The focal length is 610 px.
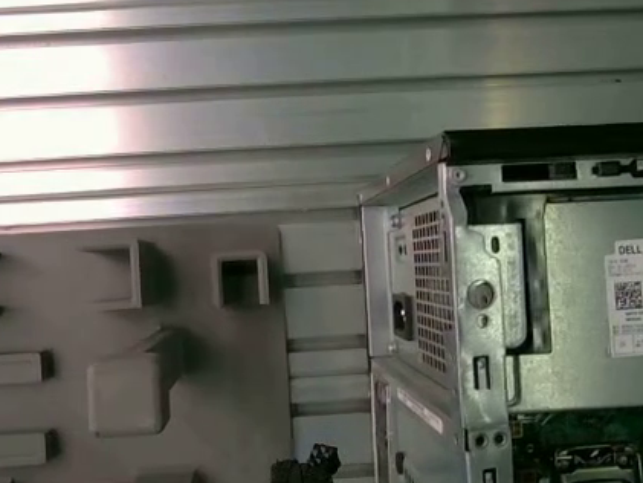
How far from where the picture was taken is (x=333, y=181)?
381 mm

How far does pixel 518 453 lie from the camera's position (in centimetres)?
36.8

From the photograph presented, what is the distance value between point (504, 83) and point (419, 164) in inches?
7.33

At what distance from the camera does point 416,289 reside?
12.55 inches

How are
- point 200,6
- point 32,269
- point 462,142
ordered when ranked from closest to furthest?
point 462,142
point 32,269
point 200,6

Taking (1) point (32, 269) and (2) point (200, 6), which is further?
(2) point (200, 6)

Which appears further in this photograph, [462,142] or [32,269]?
[32,269]

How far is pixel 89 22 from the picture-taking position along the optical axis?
0.368 m

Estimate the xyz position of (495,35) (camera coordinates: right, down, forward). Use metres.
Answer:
(0.110, -0.131, 0.399)

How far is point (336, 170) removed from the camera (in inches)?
15.04

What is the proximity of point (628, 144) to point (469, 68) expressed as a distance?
19.0 cm

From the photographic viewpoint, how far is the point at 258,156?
37.7 centimetres

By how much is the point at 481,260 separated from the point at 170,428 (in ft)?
0.756

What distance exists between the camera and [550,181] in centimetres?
22.0

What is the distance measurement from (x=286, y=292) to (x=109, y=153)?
14.0 centimetres

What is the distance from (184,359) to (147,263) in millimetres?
64

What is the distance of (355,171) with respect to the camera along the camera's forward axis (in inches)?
15.09

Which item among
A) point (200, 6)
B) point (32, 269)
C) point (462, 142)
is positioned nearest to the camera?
point (462, 142)

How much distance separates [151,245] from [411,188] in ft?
0.539

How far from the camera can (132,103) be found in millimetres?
369

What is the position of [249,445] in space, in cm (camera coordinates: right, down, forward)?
(-4.4, 12.3, 36.2)

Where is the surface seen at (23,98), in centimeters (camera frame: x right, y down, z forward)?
(-18.6, -9.0, 36.2)
